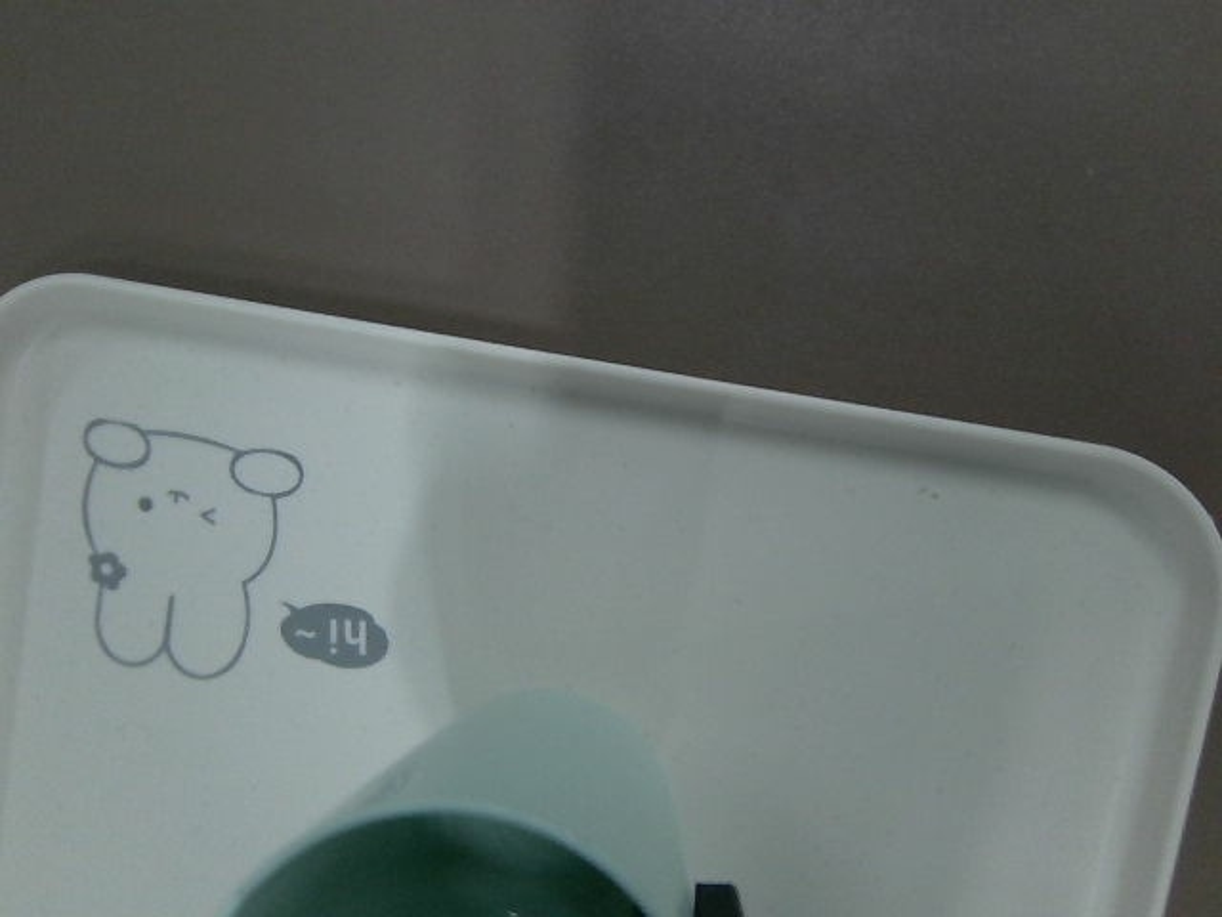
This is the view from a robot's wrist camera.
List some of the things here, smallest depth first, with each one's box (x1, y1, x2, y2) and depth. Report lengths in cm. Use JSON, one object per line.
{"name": "light green cup", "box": [231, 692, 693, 917], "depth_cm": 15.5}
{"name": "white rectangular tray", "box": [0, 275, 1222, 917], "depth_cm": 22.8}

